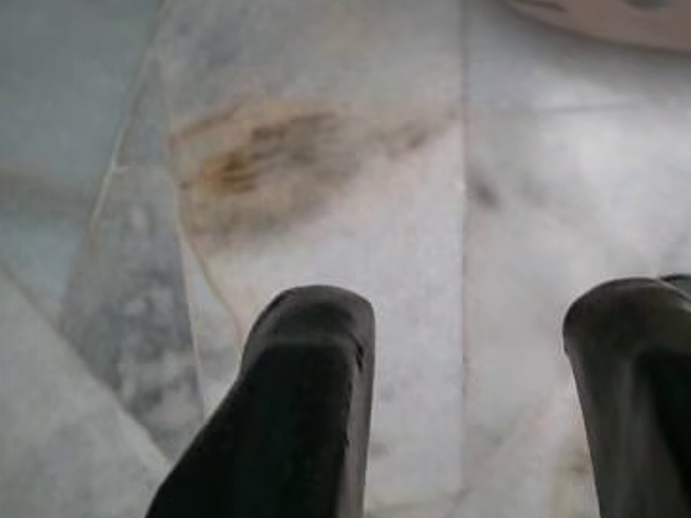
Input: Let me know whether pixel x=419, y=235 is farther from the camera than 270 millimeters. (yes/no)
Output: Yes.
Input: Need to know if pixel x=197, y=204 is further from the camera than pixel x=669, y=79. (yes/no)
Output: Yes.
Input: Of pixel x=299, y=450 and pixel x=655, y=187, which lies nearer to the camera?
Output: Pixel x=299, y=450, I think.
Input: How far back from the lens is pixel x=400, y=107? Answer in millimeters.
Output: About 641 millimeters from the camera.
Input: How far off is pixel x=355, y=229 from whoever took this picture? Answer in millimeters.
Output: It's about 650 millimeters away.
